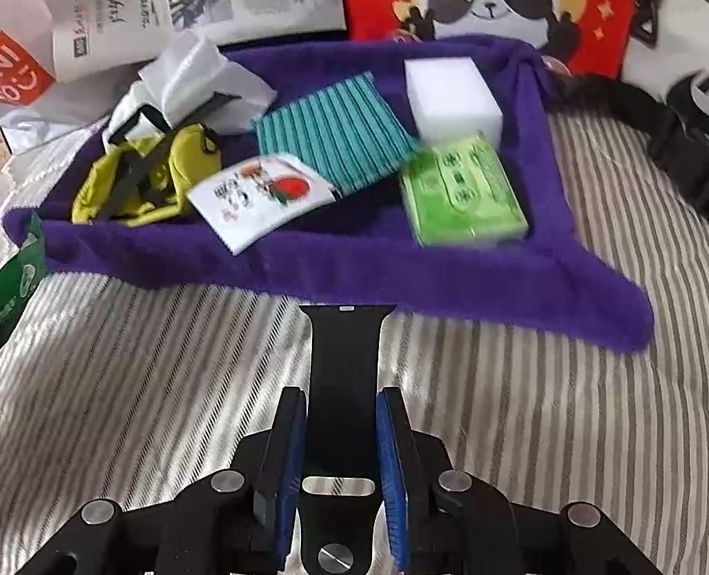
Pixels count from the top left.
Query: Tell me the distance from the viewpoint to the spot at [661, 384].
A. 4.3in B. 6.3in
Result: B
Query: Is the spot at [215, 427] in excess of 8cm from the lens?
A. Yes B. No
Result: A
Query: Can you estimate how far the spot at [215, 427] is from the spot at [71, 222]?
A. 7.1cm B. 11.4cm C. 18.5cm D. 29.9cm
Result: C
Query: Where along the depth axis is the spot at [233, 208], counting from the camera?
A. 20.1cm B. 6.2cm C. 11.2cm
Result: A
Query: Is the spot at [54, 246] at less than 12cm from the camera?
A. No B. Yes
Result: A
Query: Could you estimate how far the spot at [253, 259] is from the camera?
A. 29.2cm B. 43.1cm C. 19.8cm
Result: C
